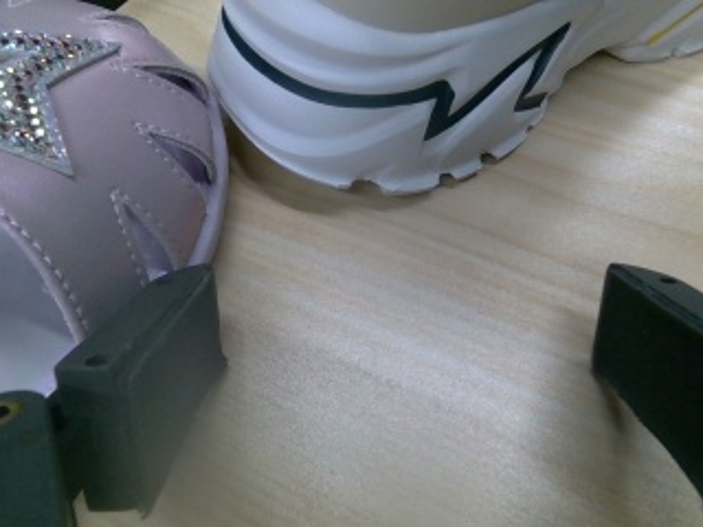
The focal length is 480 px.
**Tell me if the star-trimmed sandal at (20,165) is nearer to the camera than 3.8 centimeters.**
No.

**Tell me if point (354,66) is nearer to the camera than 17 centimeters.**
Yes.

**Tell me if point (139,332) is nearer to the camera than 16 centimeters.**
Yes.

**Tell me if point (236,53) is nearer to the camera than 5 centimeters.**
No.

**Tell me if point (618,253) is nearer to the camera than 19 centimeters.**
Yes.

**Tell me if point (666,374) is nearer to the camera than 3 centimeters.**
No.

